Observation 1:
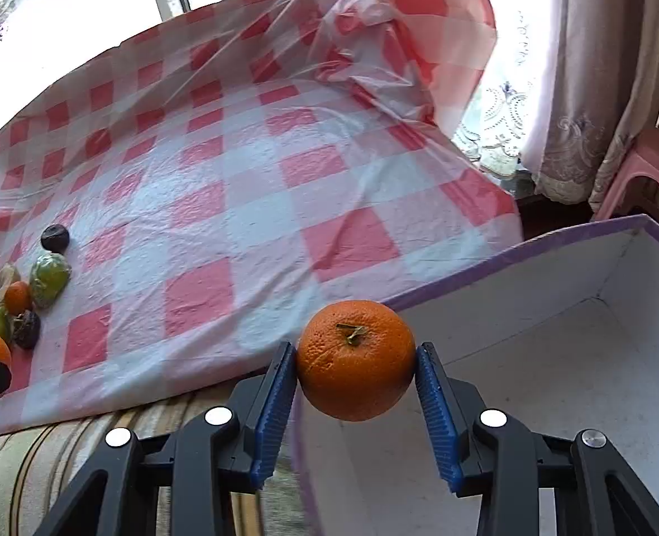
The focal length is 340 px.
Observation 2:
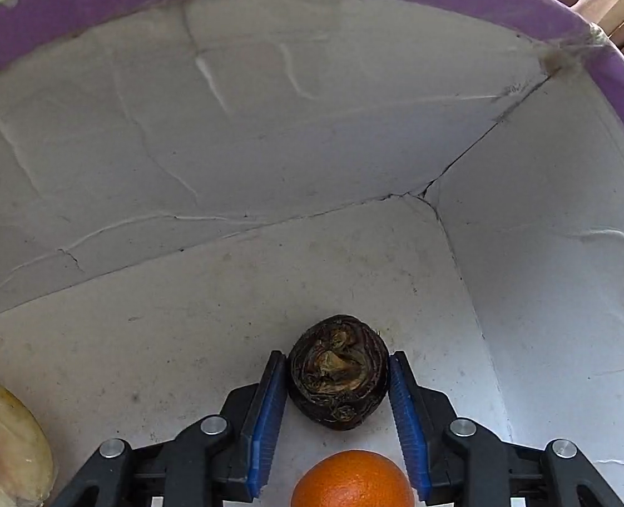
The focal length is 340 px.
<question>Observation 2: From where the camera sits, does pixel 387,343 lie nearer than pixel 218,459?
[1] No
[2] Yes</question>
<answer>1</answer>
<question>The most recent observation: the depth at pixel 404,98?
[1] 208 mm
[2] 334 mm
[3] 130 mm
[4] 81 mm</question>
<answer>4</answer>
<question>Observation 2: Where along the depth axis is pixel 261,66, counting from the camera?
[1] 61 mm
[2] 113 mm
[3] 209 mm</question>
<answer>1</answer>
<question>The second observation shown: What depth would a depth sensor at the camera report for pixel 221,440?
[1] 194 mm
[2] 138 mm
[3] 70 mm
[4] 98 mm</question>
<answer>3</answer>
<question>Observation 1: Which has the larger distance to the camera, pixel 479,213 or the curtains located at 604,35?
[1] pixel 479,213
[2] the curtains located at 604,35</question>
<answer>2</answer>
